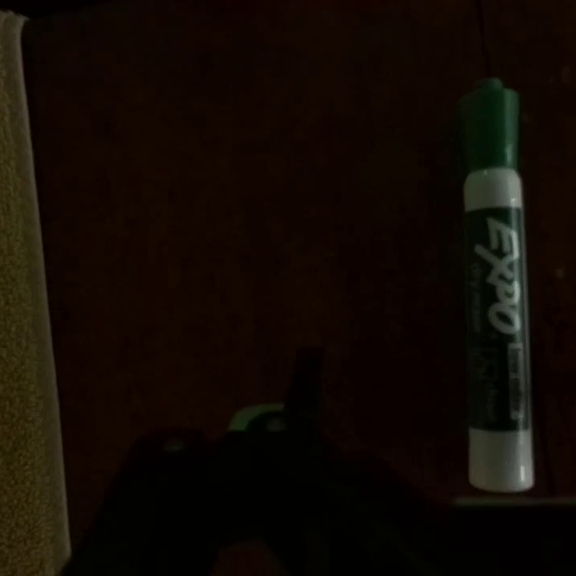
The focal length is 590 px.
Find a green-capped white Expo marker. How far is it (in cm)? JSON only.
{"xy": [490, 106], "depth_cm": 17.0}
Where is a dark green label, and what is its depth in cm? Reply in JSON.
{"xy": [497, 290], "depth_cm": 16.7}
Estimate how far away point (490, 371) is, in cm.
16.9
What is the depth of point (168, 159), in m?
0.211
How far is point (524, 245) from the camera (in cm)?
17.0
